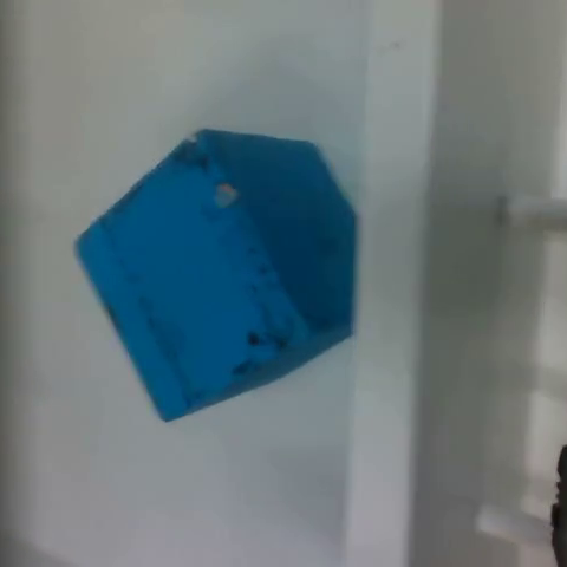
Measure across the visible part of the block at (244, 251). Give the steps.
Physical size ≈ 7.0 cm
Edges: (111, 320), (346, 199)
Size in pixels = √((346 − 111)² + (320 − 199)²) = 264 px
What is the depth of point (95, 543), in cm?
28.7
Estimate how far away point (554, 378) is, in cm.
17.3
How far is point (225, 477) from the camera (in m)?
0.255
